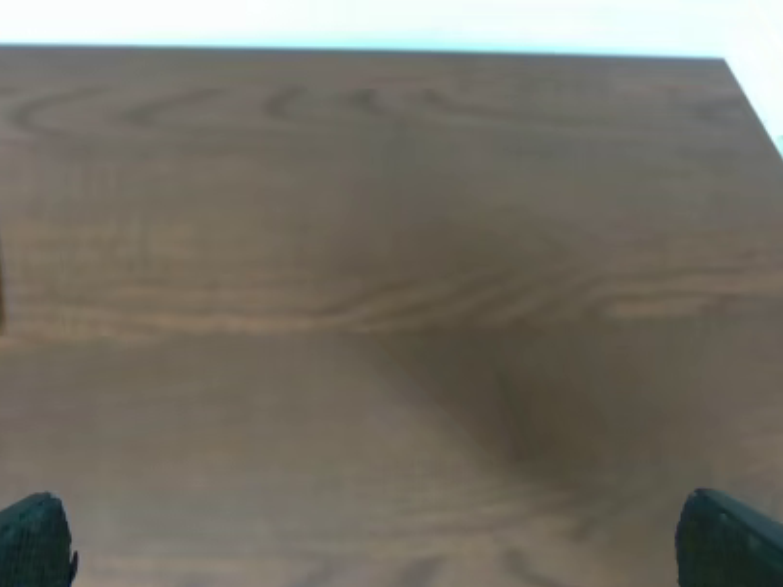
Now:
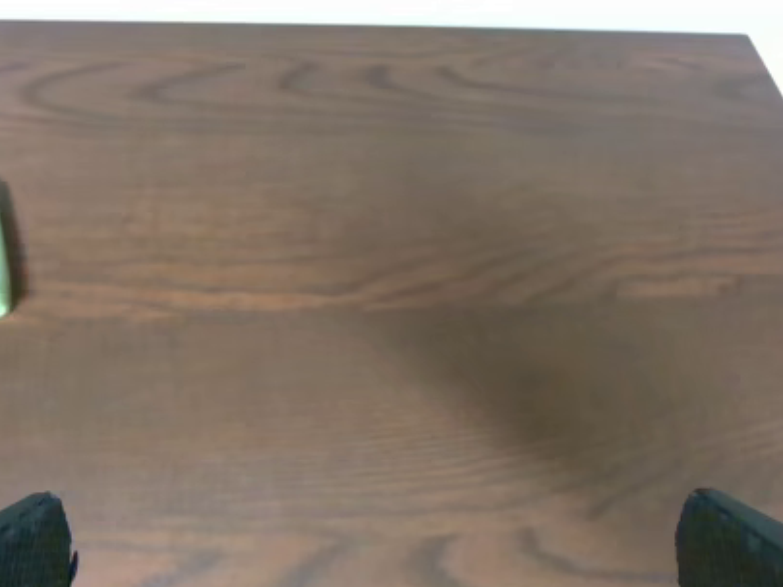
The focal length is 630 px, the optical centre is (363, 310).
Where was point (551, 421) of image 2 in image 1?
[538, 441]
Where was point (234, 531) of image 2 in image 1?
[223, 556]
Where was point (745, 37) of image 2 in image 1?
[722, 61]
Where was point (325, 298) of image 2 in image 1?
[313, 320]
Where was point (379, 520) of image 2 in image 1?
[368, 542]
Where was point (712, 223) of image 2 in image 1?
[693, 243]
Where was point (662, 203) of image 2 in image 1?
[644, 224]
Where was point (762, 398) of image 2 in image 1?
[745, 416]
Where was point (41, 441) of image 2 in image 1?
[27, 466]
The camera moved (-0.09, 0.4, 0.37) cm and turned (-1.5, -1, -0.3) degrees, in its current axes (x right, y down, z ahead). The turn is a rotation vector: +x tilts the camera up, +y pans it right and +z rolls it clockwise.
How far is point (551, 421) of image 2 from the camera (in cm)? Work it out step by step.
Match in image 1: (538, 441)
Lens distortion: small
Without the rotation = (538, 441) rotated by (1.5, 1, 0.3) degrees = (548, 425)
Disparity in y = 425 - 421 = 4 px, too small to triangulate
Depth by eye: about 48.3 cm
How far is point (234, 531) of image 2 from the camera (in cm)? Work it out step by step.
Match in image 1: (223, 556)
Lens distortion: small
Without the rotation = (223, 556) rotated by (1.5, 1, 0.3) degrees = (235, 536)
Disparity in y = 536 - 531 = 5 px, too small to triangulate
Depth by eye: about 42.2 cm
